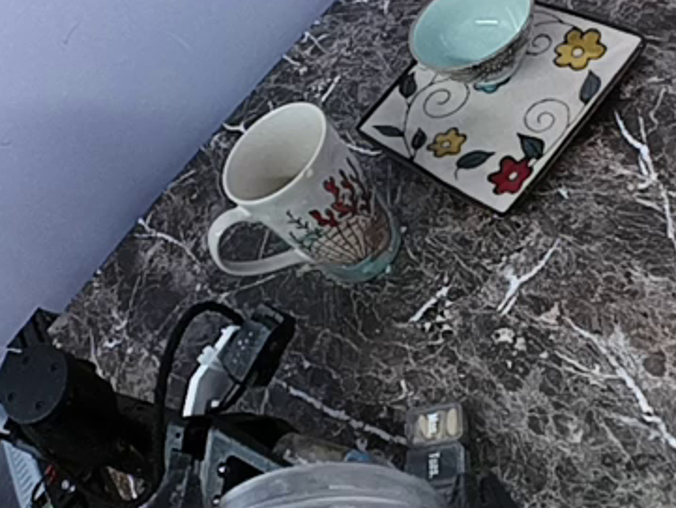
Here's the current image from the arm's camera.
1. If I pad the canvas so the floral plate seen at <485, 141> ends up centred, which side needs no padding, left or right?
Left
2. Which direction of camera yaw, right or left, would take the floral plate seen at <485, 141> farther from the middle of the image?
Left
